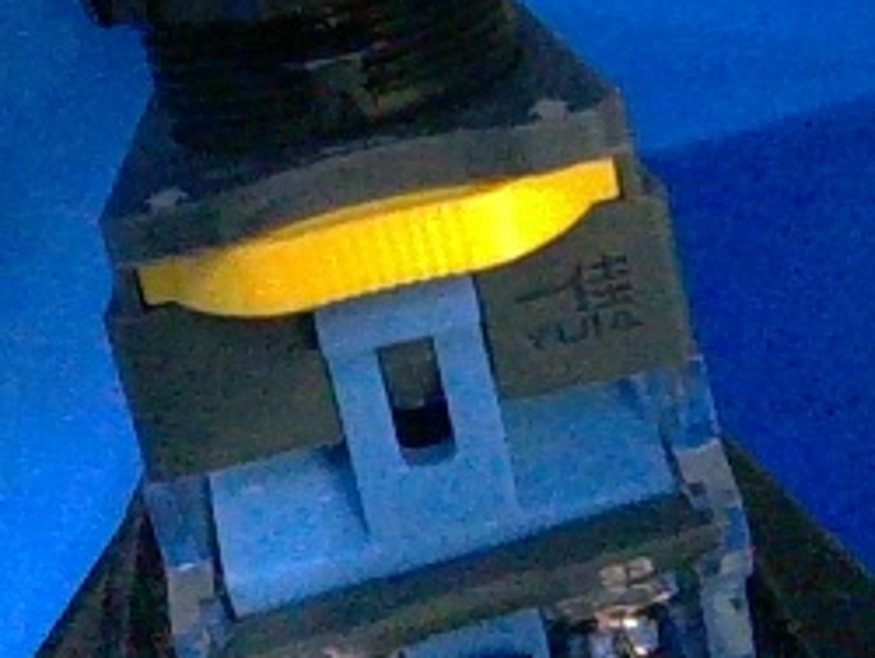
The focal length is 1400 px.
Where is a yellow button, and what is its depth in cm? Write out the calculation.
Location: (432, 232)
Opposite edges: (148, 301), (618, 191)
Size in pixels = √((618 − 148)² + (301 − 191)²) = 483 px
True size ≈ 2.5 cm
Distance = focal length × true size / size in pixels = 1400 × 2.5 / 483 = 7.2 cm
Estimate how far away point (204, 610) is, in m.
0.076
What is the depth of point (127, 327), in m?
0.076
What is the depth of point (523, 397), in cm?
7.6
